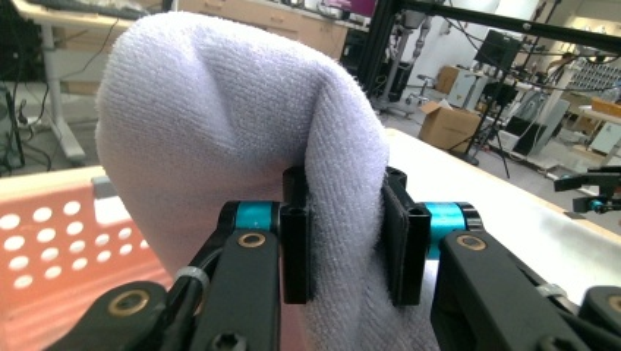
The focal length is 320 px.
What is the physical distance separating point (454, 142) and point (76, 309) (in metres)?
3.148

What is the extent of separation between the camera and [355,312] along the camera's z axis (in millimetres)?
83

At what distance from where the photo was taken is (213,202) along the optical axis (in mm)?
105

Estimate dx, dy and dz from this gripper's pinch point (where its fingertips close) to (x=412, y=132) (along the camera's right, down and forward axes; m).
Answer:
(1.006, -0.441, 3.071)

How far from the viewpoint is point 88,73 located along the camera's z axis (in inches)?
65.72

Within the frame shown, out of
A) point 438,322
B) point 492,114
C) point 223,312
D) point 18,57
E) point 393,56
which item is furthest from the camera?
point 393,56

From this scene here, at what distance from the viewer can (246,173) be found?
0.098m

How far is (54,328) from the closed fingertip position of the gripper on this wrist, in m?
0.220

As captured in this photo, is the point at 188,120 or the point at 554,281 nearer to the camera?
the point at 188,120

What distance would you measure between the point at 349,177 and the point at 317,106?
2.2 centimetres

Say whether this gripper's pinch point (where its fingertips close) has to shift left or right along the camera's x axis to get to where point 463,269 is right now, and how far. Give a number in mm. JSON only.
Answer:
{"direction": "right", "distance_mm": 20}

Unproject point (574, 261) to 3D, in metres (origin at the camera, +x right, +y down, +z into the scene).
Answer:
(0.376, 0.122, 0.450)

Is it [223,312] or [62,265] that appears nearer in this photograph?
[223,312]

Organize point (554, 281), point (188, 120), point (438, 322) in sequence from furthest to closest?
point (554, 281) > point (188, 120) > point (438, 322)

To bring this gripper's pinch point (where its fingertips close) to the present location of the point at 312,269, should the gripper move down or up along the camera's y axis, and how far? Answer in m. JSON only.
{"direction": "down", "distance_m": 0.018}

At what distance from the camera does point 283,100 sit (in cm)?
8.9

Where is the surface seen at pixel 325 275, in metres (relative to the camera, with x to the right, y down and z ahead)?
(0.004, 0.026, 0.083)

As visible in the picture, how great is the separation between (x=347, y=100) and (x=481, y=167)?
309.2 cm

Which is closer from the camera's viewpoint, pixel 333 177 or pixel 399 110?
pixel 333 177

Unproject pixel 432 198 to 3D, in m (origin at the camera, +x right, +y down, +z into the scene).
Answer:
(0.199, 0.037, 0.518)

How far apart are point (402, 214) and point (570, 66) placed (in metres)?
3.933

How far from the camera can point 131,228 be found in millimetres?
246

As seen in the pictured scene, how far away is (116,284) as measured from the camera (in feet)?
0.800

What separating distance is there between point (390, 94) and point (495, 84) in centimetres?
117.0

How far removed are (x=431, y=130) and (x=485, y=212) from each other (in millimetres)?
2622

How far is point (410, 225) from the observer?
0.250 ft

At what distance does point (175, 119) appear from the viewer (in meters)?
0.101
